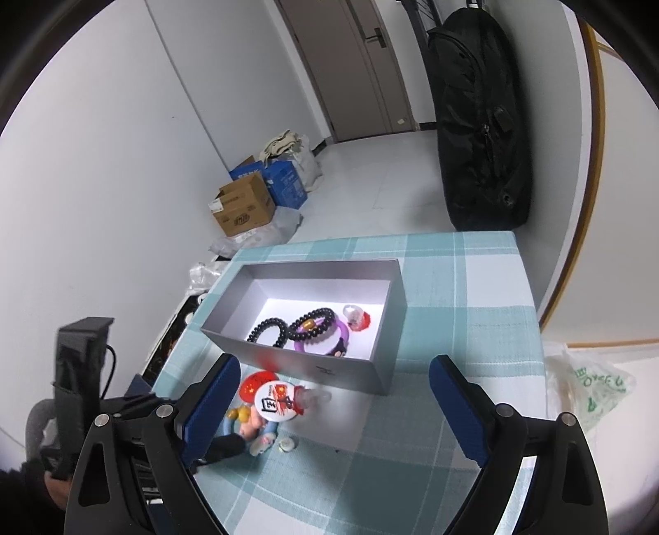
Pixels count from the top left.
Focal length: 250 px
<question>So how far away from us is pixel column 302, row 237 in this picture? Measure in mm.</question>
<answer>Estimated at 1220mm.</answer>
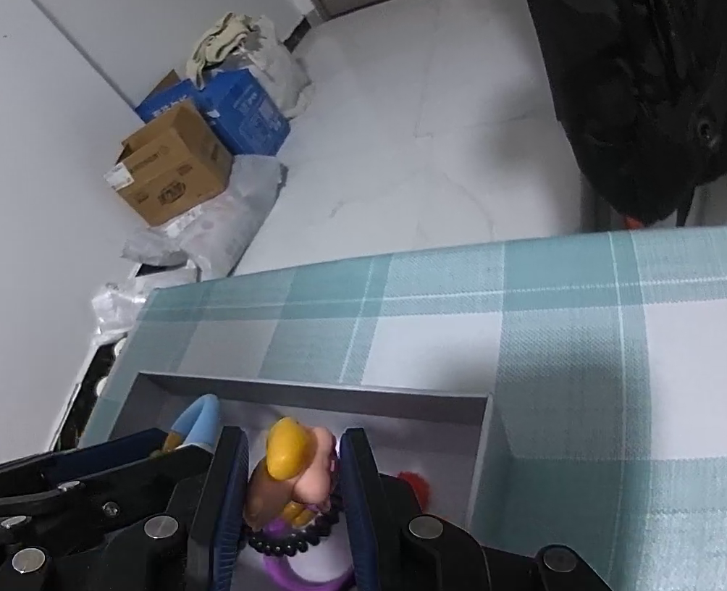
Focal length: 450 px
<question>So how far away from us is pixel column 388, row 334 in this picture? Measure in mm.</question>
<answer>Estimated at 244mm.</answer>
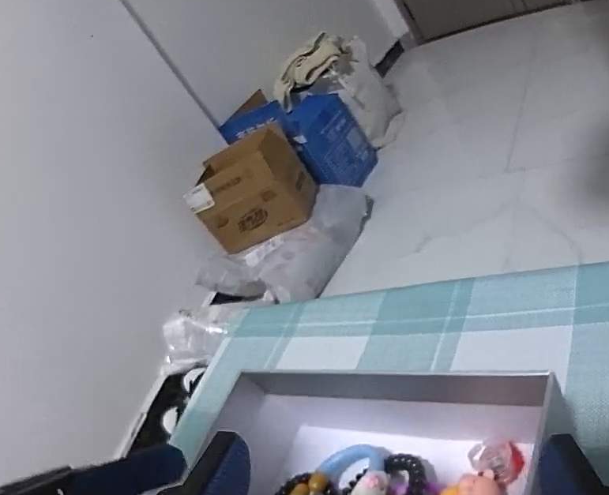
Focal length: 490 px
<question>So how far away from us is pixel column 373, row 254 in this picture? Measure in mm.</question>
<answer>Estimated at 1181mm.</answer>
